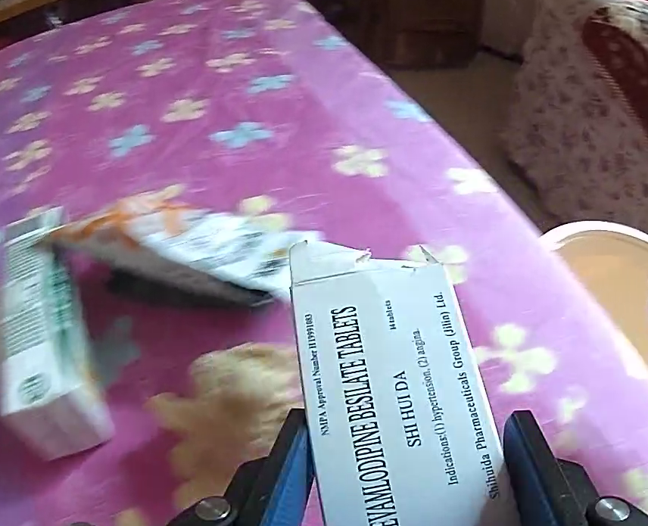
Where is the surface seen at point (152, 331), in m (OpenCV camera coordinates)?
(-0.091, 0.034, 0.230)

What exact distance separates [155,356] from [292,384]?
0.087 metres

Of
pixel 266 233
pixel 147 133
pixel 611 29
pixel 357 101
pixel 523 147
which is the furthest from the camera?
pixel 523 147

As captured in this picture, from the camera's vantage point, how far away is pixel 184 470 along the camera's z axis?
0.183 meters

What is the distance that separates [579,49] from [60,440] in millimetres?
925

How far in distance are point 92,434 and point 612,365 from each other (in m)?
0.269

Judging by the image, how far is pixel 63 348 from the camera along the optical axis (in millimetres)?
168

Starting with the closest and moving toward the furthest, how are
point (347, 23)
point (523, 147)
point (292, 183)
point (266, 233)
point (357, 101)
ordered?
point (266, 233), point (292, 183), point (357, 101), point (523, 147), point (347, 23)

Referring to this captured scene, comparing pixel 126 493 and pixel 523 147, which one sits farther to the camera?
pixel 523 147

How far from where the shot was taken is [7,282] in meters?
0.187

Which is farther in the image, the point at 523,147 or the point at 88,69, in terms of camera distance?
the point at 523,147

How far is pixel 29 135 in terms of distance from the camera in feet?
1.196

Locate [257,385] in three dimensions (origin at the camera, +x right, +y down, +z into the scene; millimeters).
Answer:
(-25, 45, 168)

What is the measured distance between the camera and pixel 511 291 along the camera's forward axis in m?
0.254

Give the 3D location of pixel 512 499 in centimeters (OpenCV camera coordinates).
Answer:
(4.0, 5.3, 8.7)

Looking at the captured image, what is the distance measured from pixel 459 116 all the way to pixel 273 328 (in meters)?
1.151

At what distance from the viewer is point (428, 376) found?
0.360 feet

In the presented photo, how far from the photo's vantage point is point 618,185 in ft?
2.331

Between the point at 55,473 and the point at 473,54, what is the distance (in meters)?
1.618

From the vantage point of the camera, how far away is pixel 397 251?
0.271 metres

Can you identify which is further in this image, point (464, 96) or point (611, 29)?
point (464, 96)

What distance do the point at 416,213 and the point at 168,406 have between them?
195 mm

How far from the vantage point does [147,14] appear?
574 millimetres
